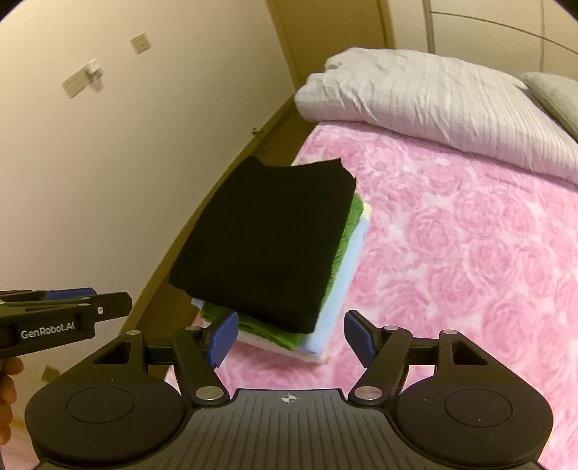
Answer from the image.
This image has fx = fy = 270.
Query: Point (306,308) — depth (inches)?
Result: ~12.1 inches
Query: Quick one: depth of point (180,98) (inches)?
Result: ~44.0 inches
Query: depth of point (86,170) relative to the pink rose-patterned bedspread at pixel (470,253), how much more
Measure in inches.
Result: ~14.7 inches
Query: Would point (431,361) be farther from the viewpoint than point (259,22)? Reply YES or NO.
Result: NO
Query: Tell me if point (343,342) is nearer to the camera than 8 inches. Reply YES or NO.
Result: NO
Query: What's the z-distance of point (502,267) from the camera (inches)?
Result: ~16.0 inches
